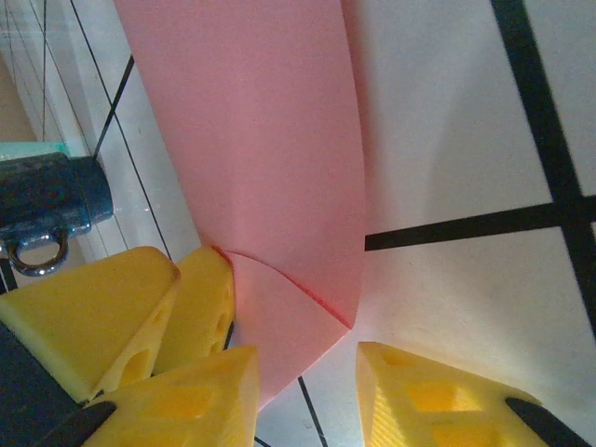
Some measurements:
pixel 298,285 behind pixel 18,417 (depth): 3.1 cm.
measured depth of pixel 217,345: 14.0 cm.
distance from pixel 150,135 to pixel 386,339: 14.5 cm.
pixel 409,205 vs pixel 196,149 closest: Pixel 409,205.
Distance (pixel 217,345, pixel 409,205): 9.7 cm.
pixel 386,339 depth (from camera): 9.5 cm.
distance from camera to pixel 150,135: 17.7 cm.
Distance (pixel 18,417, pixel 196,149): 9.0 cm.
